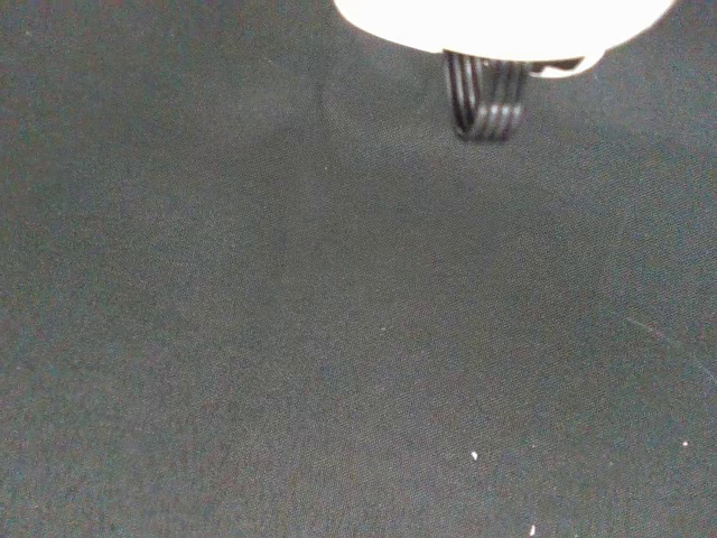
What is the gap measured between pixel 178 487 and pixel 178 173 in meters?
0.103

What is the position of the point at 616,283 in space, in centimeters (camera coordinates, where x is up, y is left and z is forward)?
(-0.4, -8.5, 23.0)

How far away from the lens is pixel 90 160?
229 mm

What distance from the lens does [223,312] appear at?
0.228 metres

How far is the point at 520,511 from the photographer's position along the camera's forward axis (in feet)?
0.742

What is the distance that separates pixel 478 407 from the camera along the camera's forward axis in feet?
0.746

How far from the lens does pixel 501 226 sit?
23.0 centimetres

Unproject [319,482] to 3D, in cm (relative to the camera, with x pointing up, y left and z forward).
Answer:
(-7.0, 1.4, 22.6)

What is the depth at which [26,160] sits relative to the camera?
0.750 ft

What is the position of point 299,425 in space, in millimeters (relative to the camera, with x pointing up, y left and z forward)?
(-51, 20, 226)

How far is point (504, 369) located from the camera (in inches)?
8.98

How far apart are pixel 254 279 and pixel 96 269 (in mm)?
52

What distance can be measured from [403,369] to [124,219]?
0.345 ft

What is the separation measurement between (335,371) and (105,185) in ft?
0.322

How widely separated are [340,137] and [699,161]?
4.75 inches

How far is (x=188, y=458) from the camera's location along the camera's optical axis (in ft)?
0.740

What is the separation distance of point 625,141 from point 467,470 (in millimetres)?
122

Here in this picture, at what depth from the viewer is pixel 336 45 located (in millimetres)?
231
